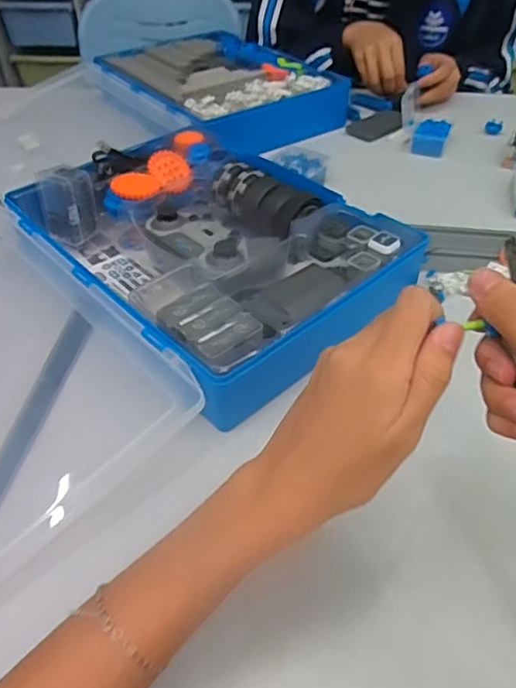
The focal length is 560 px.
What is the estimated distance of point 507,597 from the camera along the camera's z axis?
0.354 m

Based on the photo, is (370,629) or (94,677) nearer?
(94,677)

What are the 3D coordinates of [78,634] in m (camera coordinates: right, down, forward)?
(-0.085, 0.137, 0.261)

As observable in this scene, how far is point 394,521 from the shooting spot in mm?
393

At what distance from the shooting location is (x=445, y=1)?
950mm

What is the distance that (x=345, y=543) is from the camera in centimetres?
38.2

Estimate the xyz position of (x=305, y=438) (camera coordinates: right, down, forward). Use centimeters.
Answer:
(2.4, 4.7, 27.6)

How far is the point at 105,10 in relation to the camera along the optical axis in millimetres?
1388

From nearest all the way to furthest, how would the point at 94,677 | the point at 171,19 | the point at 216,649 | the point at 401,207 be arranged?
the point at 94,677
the point at 216,649
the point at 401,207
the point at 171,19

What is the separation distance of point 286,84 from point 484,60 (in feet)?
1.515

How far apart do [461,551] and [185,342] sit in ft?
0.799

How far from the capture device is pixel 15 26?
2.133 metres

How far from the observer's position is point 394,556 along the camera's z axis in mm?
378

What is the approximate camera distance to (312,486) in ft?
0.882

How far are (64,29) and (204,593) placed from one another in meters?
2.499

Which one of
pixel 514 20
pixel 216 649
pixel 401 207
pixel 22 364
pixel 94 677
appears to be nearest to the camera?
pixel 94 677

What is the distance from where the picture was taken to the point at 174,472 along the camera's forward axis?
0.420 meters

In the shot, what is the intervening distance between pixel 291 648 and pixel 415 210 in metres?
0.529

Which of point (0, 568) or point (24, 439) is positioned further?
point (24, 439)

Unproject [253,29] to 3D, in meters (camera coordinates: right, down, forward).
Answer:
(-0.009, -0.574, 1.023)

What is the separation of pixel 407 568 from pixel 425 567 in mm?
12

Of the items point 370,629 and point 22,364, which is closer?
point 370,629

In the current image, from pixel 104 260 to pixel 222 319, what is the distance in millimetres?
226
